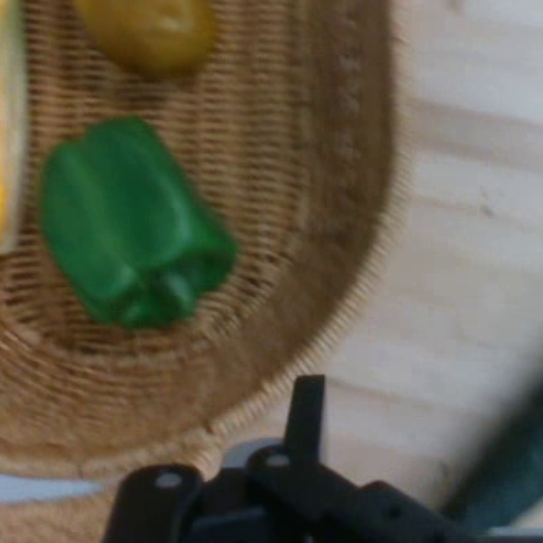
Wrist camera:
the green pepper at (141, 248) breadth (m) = 0.061
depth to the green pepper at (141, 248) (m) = 0.330
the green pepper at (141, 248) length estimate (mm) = 88
